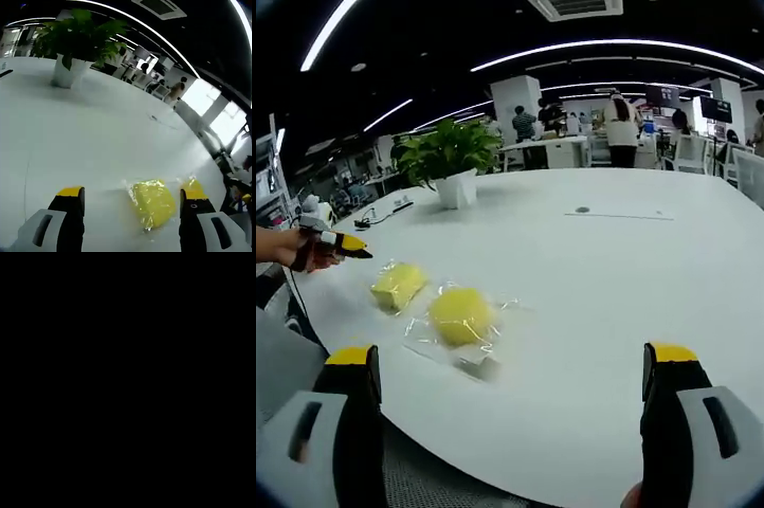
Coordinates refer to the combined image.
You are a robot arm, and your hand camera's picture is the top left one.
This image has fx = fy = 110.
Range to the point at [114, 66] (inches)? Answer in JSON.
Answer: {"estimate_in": 92.9}
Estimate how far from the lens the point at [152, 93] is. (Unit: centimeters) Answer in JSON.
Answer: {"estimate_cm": 317.2}
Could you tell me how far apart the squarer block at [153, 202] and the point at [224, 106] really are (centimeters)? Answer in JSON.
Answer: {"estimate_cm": 523.5}
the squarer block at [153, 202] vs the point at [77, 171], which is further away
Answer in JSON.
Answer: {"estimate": "point at [77, 171]"}
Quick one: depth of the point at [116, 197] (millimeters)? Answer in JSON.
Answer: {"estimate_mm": 169}
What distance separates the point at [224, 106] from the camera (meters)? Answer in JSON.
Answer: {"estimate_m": 3.248}
